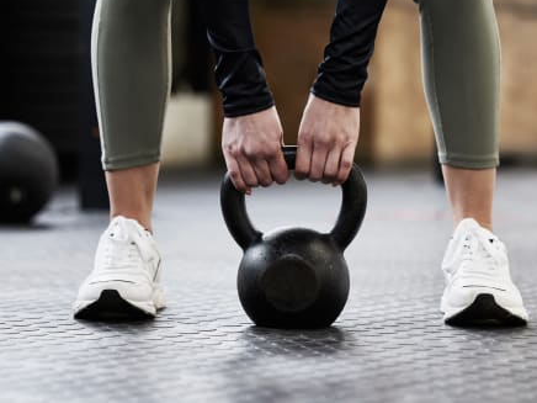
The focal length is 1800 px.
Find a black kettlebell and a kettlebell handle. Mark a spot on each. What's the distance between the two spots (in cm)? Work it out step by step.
Black kettlebell: pixel (294, 260), depth ≈ 227.8 cm
Kettlebell handle: pixel (339, 228), depth ≈ 233.9 cm
Offset across the image ≈ 6.8 cm
Depth offset = 233.9 - 227.8 = 6.1 cm
Distance = √(offset across the image² + depth offset²) = √(6.8² + 6.1²) = 9.1 cm
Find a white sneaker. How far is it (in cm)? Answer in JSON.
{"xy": [479, 280], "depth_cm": 236.3}
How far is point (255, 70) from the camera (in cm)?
221.8
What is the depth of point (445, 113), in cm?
246.2
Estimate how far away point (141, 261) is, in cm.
242.2
